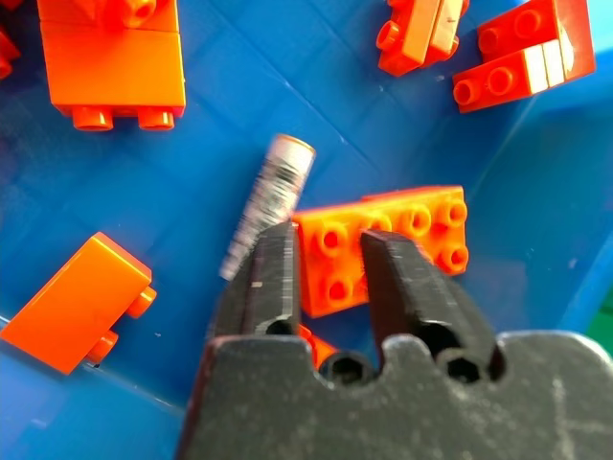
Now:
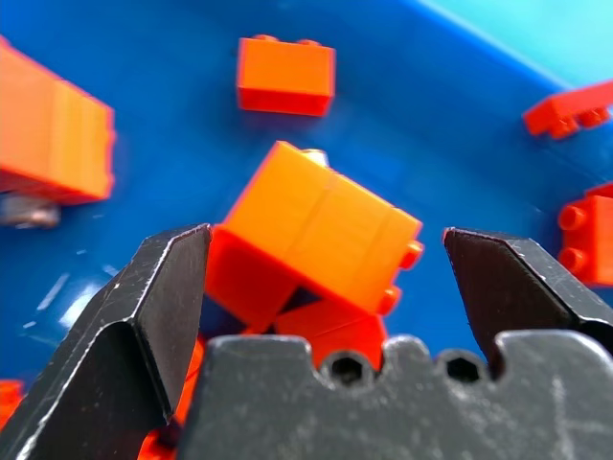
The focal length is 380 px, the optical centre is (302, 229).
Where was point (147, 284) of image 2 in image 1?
on the gripper
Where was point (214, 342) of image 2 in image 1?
on the gripper
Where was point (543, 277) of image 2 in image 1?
on the gripper
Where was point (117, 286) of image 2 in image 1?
on the gripper
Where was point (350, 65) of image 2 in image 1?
out of view
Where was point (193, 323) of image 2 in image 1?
on the gripper
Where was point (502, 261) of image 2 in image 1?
on the gripper
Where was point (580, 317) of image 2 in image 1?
on the gripper
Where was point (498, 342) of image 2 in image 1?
on the gripper
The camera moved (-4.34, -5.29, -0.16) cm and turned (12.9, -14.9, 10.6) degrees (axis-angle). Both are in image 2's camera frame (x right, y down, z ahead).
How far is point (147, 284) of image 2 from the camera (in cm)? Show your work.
Same point in image 1: it moves with the camera, so can't triangulate
Depth by eye ≈ 6.5 cm
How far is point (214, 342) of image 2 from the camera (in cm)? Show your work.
Same point in image 1: it moves with the camera, so can't triangulate
Depth by eye ≈ 5.4 cm
